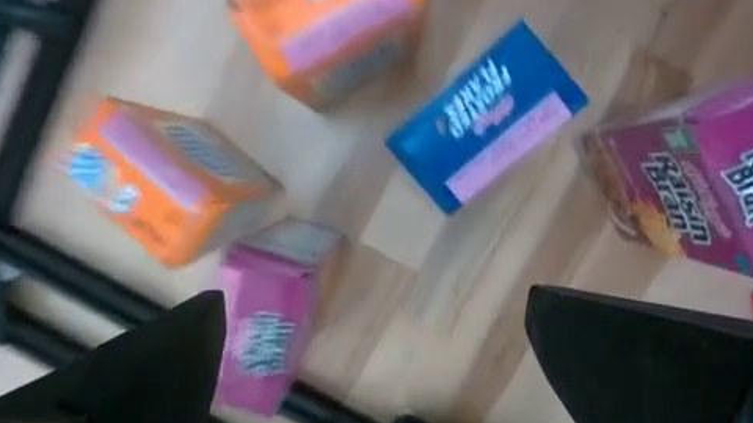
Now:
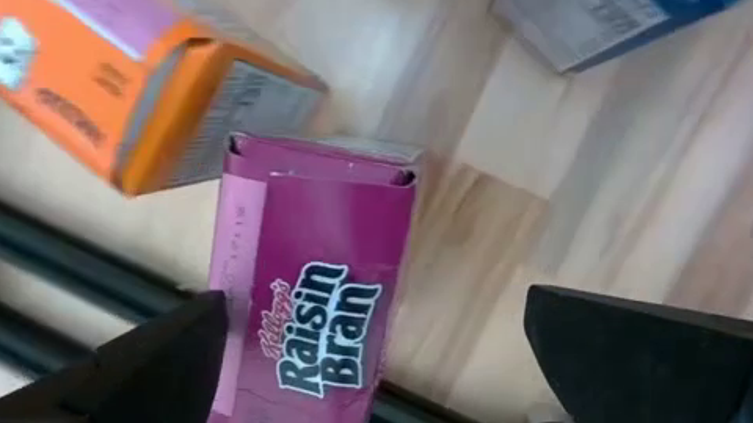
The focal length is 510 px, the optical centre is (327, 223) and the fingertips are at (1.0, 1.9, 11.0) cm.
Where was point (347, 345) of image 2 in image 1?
[277, 352]
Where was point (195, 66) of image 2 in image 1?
[215, 212]
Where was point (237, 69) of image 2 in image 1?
[234, 206]
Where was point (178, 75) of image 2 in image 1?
[207, 217]
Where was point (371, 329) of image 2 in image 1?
[288, 345]
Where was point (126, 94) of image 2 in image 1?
[180, 225]
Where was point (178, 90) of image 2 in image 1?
[206, 224]
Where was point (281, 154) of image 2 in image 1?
[250, 258]
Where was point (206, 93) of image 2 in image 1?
[219, 223]
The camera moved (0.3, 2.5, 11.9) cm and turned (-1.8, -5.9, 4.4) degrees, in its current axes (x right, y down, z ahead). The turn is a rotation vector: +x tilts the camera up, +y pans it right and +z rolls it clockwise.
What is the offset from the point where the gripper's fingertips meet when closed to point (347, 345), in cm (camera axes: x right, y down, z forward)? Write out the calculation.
In image 1: (277, 352)
Lens distortion: small
With the camera's turn undone = (277, 352) rotated by (1.8, 5.9, -4.4) degrees = (339, 336)
Disparity in y = 336 - 345 = -9 px, too small to triangulate
Depth ≈ 10.7 cm
Right of the camera = (x - centre x) × depth / focal length = (347 - 327) × 10.7 / 510 = 0.4 cm
Down from the camera = (y - centre y) × depth / focal length = (345 - 223) × 10.7 / 510 = 2.6 cm
Offset = (right, down, depth) - fingertips = (0.4, 2.6, 10.7) - (1.0, 1.9, 11.0) = (-0.6, 0.7, -0.3) cm
Would the fingertips close on that exact spot? yes
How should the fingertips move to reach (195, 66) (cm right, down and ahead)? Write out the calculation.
In image 1: (215, 212)
Lens distortion: small
With the camera's turn undone = (215, 212) rotated by (1.8, 5.9, -4.4) degrees = (268, 203)
Disparity in y = 203 - 66 = 137 px
Pixels from centre = 203 - 223 = -20 px
Depth = (focal length × move down - pixels from centre × move ahead) / disparity = (510 × 2.5 - (-20) × 11.9) / 137 = (1275 - (-238)) / 137 = 1513 / 137 = 11.0 cm
Right of the camera = (x - centre x) × depth / focal length = (195 - 327) × 11.0 / 510 = -2.8 cm
Down from the camera = (y - centre y) × depth / focal length = (66 - 223) × 11.0 / 510 = -3.4 cm
Offset = (right, down, depth) - fingertips = (-2.8, -3.4, 11.0) - (1.0, 1.9, 11.0) = (-3.8, -5.3, 0.0) cm
Would the fingertips close on that exact spot? no
